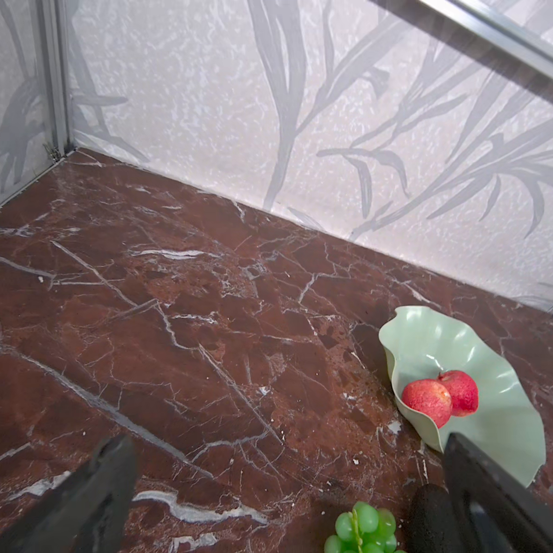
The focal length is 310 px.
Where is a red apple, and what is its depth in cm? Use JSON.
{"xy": [426, 396], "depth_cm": 37.8}
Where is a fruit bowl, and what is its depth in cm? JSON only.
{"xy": [429, 344], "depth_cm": 48.1}
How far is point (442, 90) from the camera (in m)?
0.53
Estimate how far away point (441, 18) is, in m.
0.47
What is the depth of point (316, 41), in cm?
49.0
